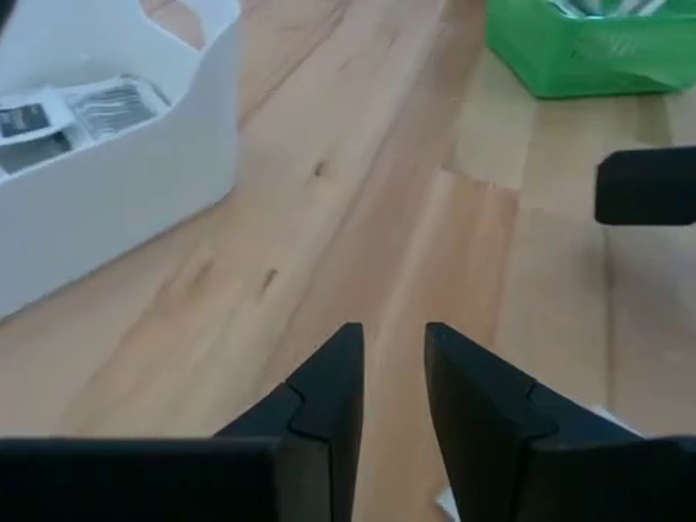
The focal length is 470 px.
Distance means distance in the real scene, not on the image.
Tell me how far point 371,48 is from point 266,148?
14.5 centimetres

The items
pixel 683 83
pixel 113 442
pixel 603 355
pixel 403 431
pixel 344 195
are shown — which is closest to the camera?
pixel 113 442

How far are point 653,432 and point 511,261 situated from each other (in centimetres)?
8.7

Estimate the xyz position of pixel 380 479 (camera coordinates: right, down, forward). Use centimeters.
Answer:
(1.1, 7.0, 14.9)

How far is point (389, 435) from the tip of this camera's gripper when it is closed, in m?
0.063

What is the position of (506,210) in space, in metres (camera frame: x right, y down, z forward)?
(0.081, -0.026, 0.239)

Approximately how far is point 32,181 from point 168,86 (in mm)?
115

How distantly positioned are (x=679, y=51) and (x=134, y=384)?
0.367m

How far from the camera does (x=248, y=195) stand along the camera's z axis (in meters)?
0.233

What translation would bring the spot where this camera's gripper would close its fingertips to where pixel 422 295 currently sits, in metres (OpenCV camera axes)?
(0.020, -0.006, 0.090)

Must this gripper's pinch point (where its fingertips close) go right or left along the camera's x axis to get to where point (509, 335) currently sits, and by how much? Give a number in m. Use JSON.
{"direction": "right", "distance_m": 0.054}

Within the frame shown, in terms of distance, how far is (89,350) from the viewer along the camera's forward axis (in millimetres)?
172

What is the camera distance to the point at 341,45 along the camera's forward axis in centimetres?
34.7

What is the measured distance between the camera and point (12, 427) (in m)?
0.152

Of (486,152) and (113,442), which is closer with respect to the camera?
(113,442)

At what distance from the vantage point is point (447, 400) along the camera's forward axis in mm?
87

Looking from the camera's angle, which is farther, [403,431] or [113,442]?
[403,431]

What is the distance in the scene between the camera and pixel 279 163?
25.2cm

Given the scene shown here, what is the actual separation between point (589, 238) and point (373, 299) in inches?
4.60

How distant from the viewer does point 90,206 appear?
0.572 feet

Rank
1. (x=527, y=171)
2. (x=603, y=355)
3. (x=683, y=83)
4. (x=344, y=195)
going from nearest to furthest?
1. (x=603, y=355)
2. (x=344, y=195)
3. (x=527, y=171)
4. (x=683, y=83)

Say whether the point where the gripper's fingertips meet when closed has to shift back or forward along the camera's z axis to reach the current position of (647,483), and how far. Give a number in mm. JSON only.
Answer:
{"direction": "back", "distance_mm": 72}

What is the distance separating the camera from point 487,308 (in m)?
0.197

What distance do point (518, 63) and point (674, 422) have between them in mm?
250

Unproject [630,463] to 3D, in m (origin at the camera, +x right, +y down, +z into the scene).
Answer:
(0.024, 0.017, 0.039)

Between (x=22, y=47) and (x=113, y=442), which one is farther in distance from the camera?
(x=22, y=47)

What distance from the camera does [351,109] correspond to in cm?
29.1
